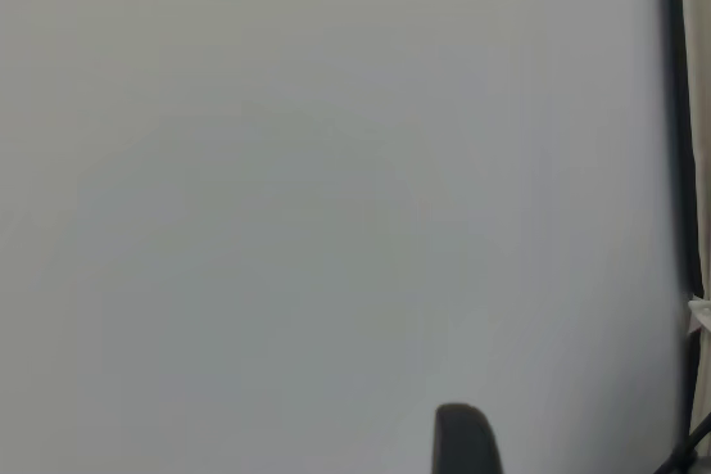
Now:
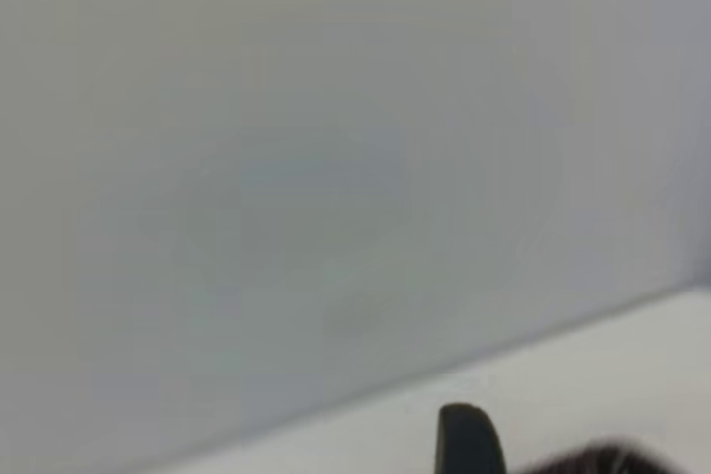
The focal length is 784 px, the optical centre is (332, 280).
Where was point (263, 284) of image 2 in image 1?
out of view
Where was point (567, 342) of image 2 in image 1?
out of view
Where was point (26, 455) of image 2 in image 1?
out of view
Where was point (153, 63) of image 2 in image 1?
out of view
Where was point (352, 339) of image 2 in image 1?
out of view
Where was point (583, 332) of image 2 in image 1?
out of view
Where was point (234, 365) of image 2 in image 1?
out of view
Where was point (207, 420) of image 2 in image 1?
out of view
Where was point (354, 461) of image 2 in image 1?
out of view
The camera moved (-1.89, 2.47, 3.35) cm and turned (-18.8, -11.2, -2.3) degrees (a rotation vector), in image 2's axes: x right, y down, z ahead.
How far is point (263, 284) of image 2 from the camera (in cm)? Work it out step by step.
Same point in image 1: out of view, so can't triangulate
Depth by eye ~ 73.9 cm
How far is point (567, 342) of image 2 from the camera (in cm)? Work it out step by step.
Same point in image 1: out of view, so can't triangulate
Depth by eye ~ 96.6 cm
